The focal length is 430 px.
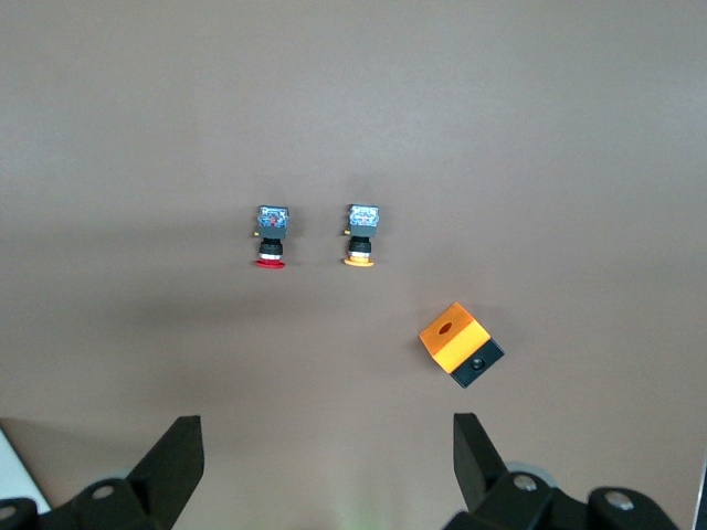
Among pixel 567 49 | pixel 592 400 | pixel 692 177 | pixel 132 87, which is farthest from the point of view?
pixel 592 400

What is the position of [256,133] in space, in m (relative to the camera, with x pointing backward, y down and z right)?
(-0.525, -0.165, -0.122)

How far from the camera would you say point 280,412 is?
0.612 meters

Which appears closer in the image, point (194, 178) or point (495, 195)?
point (194, 178)

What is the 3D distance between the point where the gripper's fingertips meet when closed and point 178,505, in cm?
5.7

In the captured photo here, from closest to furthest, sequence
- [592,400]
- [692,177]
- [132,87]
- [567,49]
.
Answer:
1. [132,87]
2. [567,49]
3. [692,177]
4. [592,400]

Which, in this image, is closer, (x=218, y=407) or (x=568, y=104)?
(x=568, y=104)

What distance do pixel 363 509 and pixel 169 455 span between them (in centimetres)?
63.0

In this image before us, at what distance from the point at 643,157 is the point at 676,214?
10.1cm

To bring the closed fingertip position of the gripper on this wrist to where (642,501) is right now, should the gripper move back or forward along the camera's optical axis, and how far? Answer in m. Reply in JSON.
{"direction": "back", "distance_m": 0.071}

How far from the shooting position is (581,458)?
0.679 metres

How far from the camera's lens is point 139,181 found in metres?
0.525

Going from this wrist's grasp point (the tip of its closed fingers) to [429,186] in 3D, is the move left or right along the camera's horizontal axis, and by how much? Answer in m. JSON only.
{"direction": "right", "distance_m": 0.106}

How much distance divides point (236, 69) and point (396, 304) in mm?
359

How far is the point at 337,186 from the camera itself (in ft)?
1.800

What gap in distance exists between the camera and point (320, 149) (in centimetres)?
53.6

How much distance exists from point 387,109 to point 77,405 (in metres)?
0.574

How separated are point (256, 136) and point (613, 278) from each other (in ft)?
1.750

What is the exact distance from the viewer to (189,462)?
142mm

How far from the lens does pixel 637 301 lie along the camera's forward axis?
625 millimetres

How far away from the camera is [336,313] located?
1.924ft

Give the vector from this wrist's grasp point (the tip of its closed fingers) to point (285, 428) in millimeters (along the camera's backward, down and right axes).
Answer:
(-455, 176, -91)

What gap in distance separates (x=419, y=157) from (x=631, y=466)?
612mm

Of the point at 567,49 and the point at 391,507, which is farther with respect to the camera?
the point at 391,507

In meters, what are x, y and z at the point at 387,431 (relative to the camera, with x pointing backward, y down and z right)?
(-0.635, 0.245, 0.046)

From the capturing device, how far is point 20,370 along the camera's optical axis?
562 mm

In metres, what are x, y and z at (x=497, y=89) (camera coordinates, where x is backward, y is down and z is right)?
(-0.539, -0.225, 0.180)
